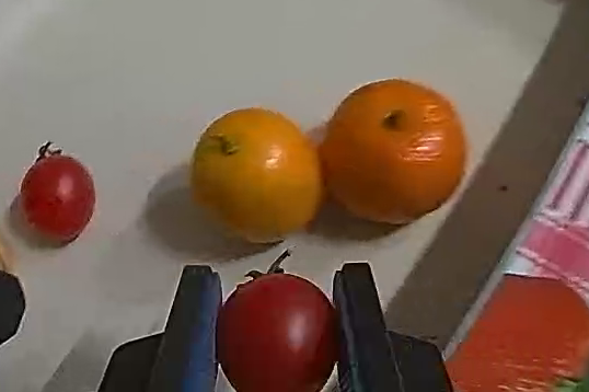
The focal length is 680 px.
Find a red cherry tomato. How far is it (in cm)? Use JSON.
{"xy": [54, 191], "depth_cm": 18.3}
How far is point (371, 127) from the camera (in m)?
0.160
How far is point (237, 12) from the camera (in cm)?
22.7
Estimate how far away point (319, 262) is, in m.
0.177
